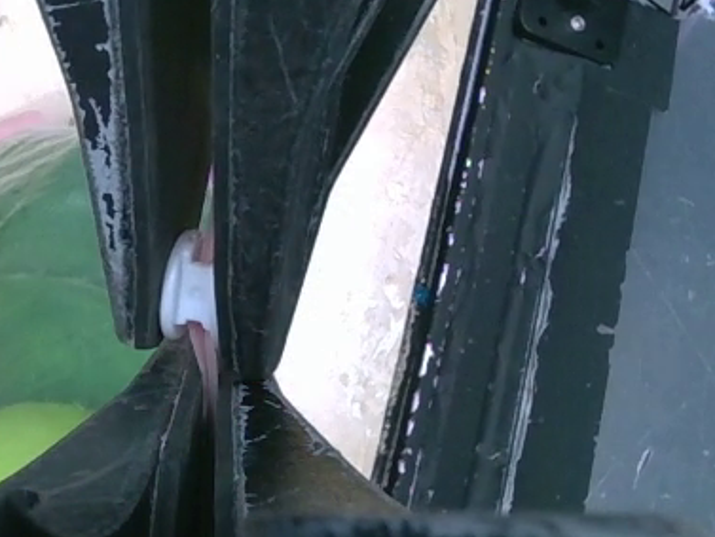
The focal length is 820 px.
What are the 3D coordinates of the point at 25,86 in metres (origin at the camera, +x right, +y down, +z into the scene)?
(-0.170, -0.093, 0.395)

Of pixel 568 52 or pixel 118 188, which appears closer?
pixel 118 188

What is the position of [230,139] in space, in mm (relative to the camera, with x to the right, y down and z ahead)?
(-13, -13, 84)

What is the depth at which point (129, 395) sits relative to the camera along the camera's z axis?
10.4 centimetres

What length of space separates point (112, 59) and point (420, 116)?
405 mm

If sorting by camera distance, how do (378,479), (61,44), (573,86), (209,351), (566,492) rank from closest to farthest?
(61,44) → (209,351) → (378,479) → (566,492) → (573,86)

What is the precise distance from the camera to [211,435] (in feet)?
0.323

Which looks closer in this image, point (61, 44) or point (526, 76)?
point (61, 44)

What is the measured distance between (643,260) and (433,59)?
174 millimetres

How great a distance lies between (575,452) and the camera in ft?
1.573

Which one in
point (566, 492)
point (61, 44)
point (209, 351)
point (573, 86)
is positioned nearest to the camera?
point (61, 44)

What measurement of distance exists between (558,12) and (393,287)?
0.203 meters

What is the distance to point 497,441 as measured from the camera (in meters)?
0.465

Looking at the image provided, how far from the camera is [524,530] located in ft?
0.112

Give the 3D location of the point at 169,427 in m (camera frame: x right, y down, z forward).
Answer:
(-0.022, 0.018, 0.094)

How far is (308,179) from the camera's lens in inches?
3.65

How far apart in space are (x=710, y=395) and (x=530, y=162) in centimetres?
17.6

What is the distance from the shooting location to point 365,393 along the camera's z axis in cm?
44.6

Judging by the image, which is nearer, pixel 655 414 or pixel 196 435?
pixel 196 435

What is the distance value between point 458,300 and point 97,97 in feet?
1.289

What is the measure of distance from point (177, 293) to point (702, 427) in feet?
1.546

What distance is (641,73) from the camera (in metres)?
0.529

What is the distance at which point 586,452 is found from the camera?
1.582 ft
